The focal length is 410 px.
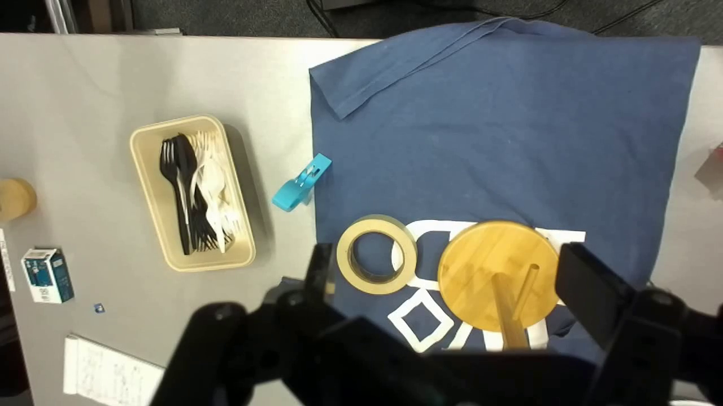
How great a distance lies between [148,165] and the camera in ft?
1.99

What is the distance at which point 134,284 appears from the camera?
720 millimetres

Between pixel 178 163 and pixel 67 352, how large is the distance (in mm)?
492

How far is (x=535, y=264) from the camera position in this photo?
1.809 ft

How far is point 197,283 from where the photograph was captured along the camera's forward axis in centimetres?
69.3

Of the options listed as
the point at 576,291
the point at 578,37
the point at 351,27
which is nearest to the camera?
the point at 576,291

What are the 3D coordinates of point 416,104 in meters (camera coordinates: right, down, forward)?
(0.069, -0.129, 0.535)

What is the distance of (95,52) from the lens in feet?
2.00

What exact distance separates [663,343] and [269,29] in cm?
141.9

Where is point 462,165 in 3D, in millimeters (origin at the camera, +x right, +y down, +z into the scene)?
(130, -51, 544)

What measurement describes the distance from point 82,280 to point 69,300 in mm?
58

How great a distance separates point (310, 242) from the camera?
0.62m

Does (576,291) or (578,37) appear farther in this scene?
(578,37)

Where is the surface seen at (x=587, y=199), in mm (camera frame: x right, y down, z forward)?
(282, -5, 520)

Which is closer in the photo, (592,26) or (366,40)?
(366,40)

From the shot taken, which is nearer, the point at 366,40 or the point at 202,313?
the point at 202,313

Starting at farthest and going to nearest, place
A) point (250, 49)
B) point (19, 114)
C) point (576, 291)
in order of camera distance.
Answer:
1. point (19, 114)
2. point (250, 49)
3. point (576, 291)

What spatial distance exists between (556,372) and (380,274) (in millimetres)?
530

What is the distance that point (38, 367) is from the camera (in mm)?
827

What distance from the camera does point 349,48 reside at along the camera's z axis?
0.53 metres

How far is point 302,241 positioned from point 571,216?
1.226 feet

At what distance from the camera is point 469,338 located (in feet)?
2.01

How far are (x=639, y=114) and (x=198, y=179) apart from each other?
1.924 ft
